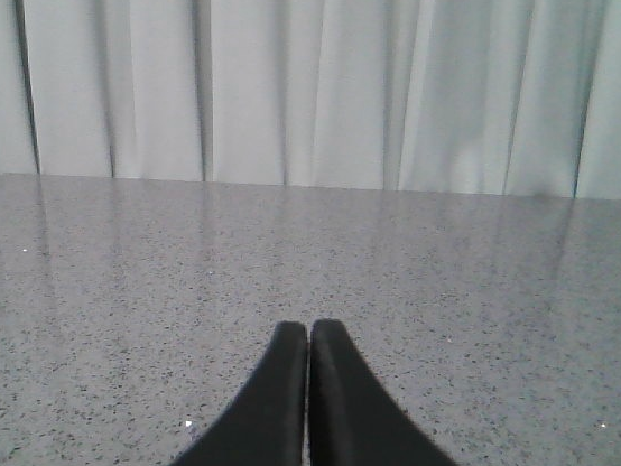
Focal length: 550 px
Is distance camera to pixel <298, 156> smaller than 50 inches? Answer yes or no. Answer: yes
Tell me the distance between pixel <287, 192> and pixel <64, 416>. [inches] Answer: around 18.9 inches
What distance is pixel <64, 416> from the camera at (inches)? Answer: around 11.7 inches
